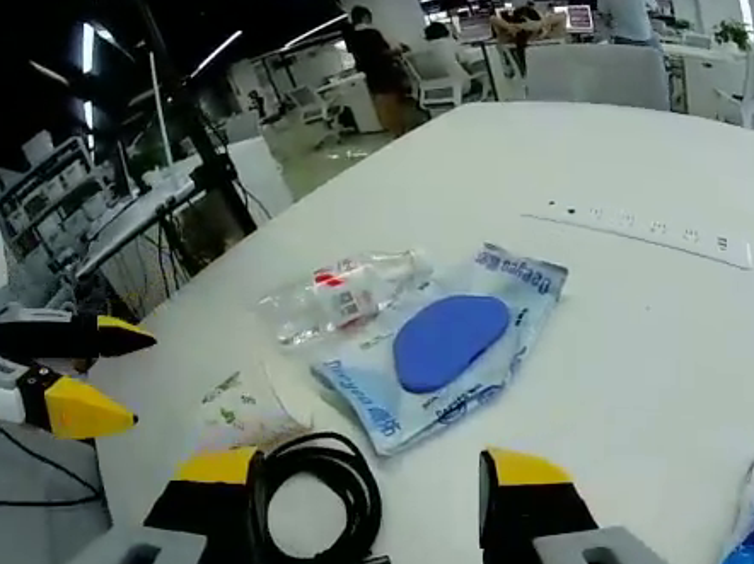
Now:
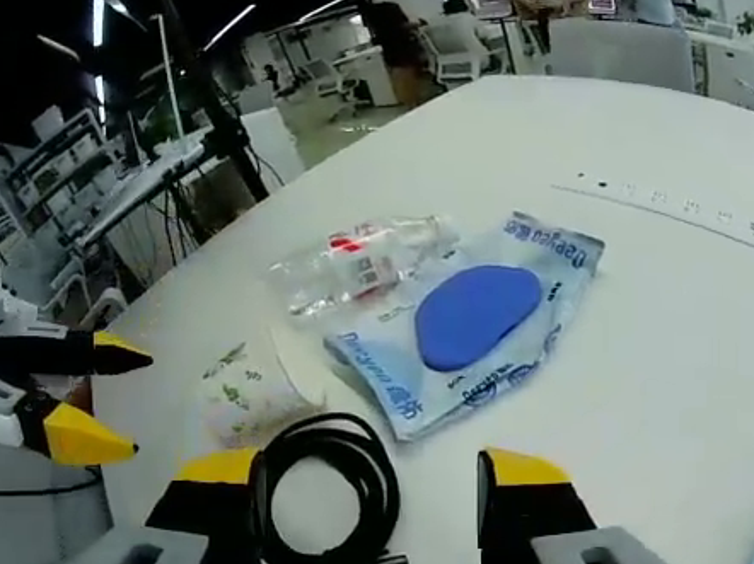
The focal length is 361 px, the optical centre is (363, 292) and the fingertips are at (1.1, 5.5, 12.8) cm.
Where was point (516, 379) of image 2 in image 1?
[484, 398]
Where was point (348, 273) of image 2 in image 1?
[331, 306]
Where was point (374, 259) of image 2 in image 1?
[354, 293]
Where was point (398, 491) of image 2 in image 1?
[380, 500]
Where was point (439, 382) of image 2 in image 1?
[415, 403]
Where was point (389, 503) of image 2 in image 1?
[372, 510]
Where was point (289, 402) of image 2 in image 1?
[280, 424]
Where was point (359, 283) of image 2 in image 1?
[341, 315]
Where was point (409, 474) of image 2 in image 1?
[389, 485]
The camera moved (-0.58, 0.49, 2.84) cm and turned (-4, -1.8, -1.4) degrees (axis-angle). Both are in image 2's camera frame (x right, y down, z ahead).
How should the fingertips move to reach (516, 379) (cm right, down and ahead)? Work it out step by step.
Same point in image 1: (484, 398)
Lens distortion: too large to triangulate
Depth ≈ 21.0 cm
Right of the camera ≈ 9.7 cm
Down from the camera ≈ 5.5 cm
From the fingertips = (right, down, depth) - fingertips = (9.7, 5.5, 21.0) - (1.1, 5.5, 12.8) = (8.6, 0.0, 8.2) cm
Is that point where the fingertips would close? no
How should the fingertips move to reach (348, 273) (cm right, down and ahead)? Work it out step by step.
Same point in image 1: (331, 306)
Lens distortion: small
Corrected for the turn = (331, 306) rotated by (4, 1.8, 1.4) degrees = (342, 280)
Shift in y = 280 - 273 = 7 px, too small to triangulate
Depth ≈ 30.2 cm
Right of the camera = (x - centre x) · depth / focal length = (348 - 363) · 30.2 / 361 = -1.3 cm
Down from the camera = (y - centre y) · depth / focal length = (273 - 292) · 30.2 / 361 = -1.6 cm
From the fingertips = (right, down, depth) - fingertips = (-1.3, -1.6, 30.2) - (1.1, 5.5, 12.8) = (-2.4, -7.1, 17.4) cm
Is that point where the fingertips would close? no
